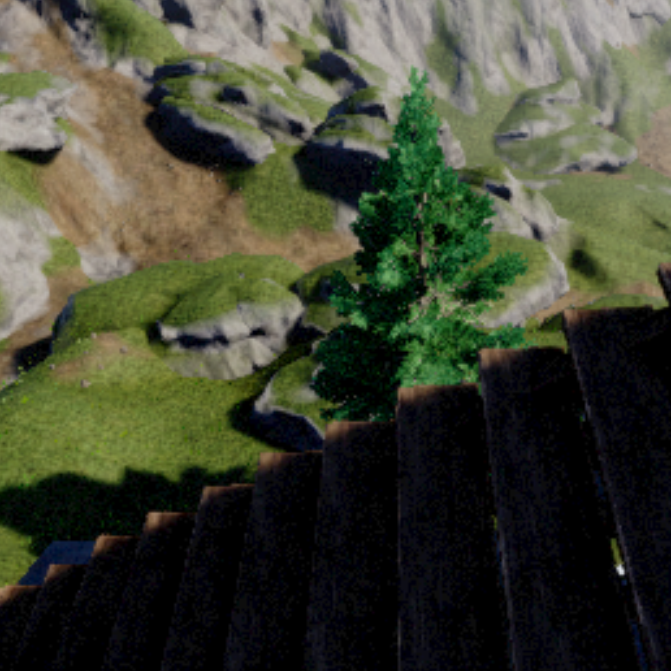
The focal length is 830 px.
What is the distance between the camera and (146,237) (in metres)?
41.4

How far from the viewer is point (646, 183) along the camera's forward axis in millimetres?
69264

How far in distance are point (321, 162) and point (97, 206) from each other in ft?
37.7

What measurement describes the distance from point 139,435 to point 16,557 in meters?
5.63

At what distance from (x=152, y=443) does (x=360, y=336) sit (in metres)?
8.97

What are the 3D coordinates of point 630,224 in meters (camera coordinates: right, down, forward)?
(21.69, -8.10, 62.03)

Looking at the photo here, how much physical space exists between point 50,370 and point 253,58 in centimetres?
3903

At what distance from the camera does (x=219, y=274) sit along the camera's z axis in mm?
31454

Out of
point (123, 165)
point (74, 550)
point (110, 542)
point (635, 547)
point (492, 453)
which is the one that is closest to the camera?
point (635, 547)

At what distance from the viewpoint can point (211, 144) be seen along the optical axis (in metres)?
43.2

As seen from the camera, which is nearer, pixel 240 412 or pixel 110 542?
pixel 110 542

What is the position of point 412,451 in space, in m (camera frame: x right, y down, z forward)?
(0.30, 0.46, 3.28)

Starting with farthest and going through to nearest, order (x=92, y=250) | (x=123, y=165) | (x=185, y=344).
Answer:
(x=123, y=165) → (x=92, y=250) → (x=185, y=344)

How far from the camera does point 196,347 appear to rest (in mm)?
30095

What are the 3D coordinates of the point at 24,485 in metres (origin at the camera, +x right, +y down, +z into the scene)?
(-8.71, 4.20, 23.02)

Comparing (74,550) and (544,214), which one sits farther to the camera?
(544,214)

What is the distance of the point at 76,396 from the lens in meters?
26.7

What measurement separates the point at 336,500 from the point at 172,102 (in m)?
43.1

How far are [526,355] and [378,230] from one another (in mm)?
14740

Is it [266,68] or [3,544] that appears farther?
[266,68]

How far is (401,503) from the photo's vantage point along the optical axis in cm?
308

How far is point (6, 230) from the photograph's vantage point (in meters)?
37.4

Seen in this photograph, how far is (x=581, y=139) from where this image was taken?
71146mm
